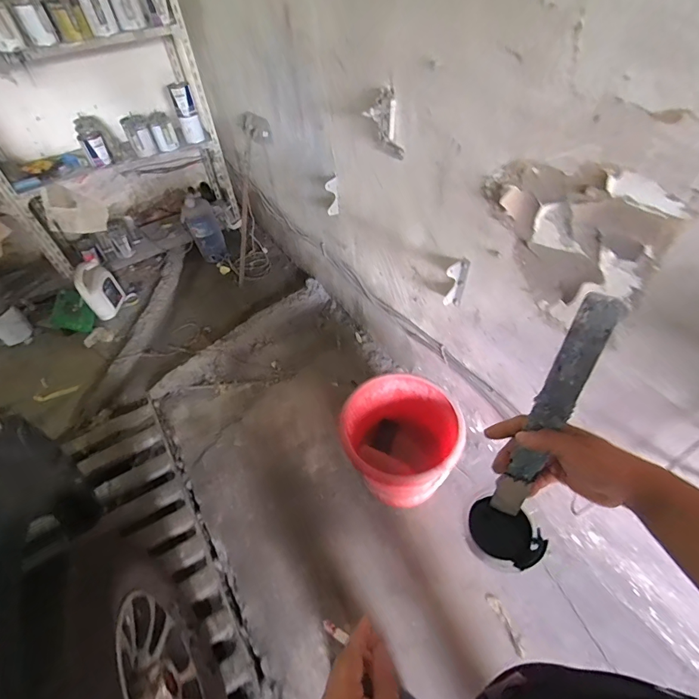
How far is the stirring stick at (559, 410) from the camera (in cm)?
39.7
